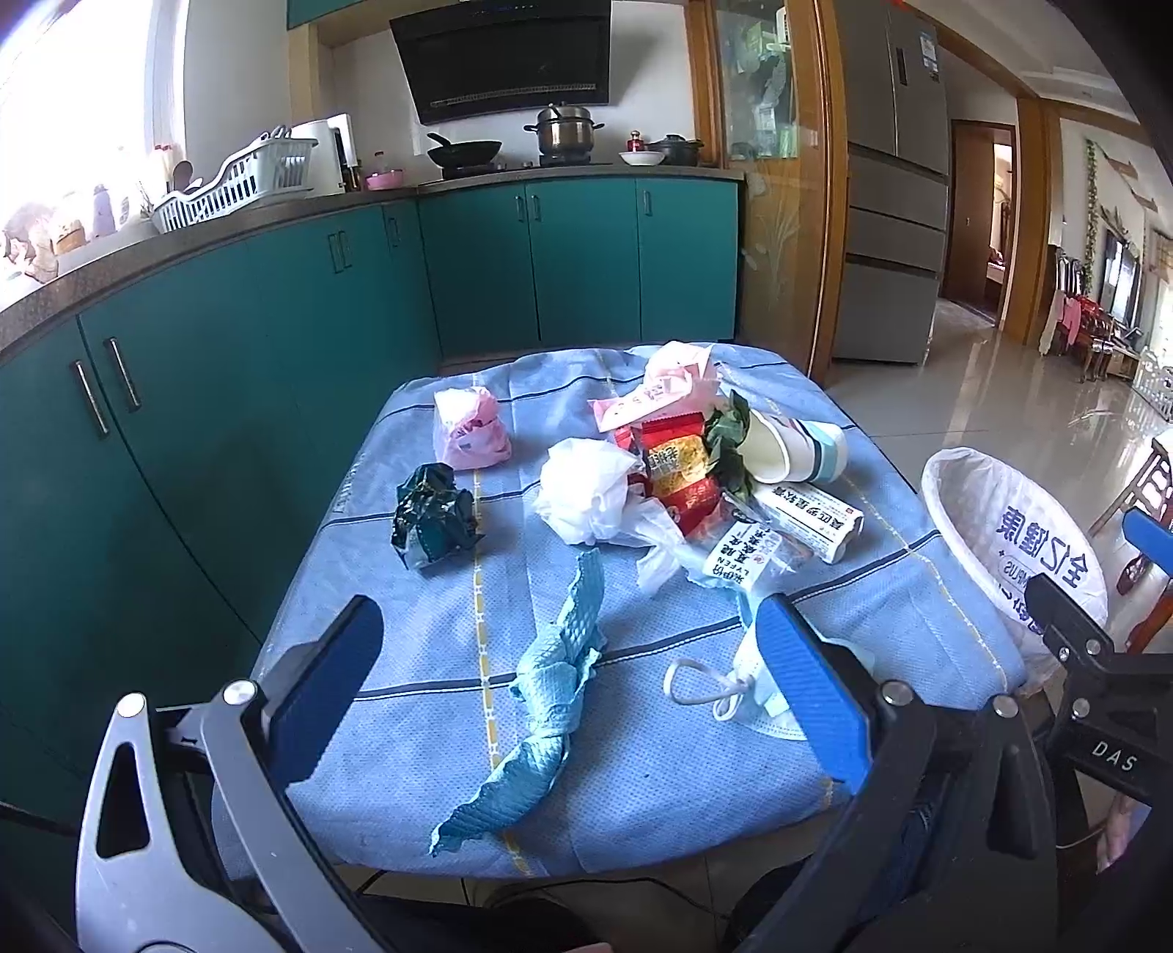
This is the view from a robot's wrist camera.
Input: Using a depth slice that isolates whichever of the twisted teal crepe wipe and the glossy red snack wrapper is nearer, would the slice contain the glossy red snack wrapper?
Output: no
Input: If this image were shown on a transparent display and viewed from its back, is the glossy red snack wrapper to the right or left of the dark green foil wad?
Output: left
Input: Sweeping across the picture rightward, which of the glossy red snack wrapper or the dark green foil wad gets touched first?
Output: the dark green foil wad
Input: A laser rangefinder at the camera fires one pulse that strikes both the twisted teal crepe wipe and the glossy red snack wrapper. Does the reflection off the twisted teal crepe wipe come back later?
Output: no
